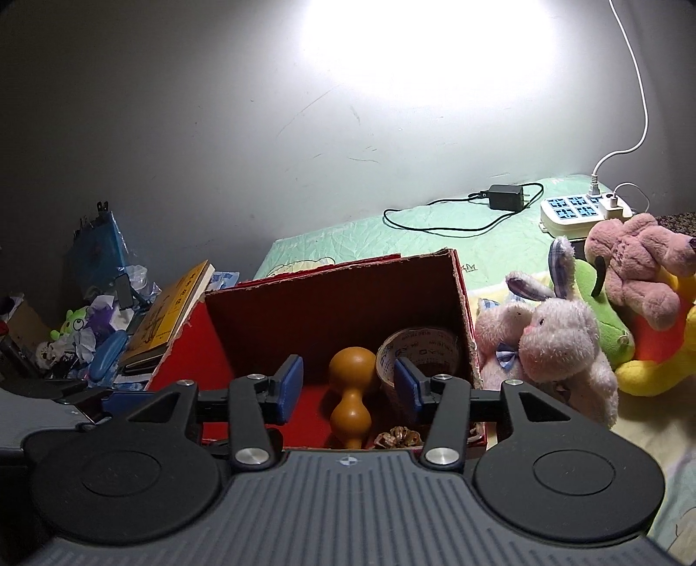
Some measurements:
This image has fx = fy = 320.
- How much distance separates the camera from point (521,321)? Report lengths in centimetres.
= 25.7
- Depth reading at point (485,522)? Report lengths in centimetres.
= 3.9
- Between point (87,252) and point (224,151), how far is it? Report lengths in centimetres.
= 53.0
- Need depth of point (224,151) from the camera. Report lengths in centimetres.
= 58.8
- the camera and point (145,223) less than 100 cm apart? Reply YES or NO.
= YES
- If you stretched a string from point (570,361) straight to point (485,522), how long would it be? Report lengths in centimetres.
= 19.9
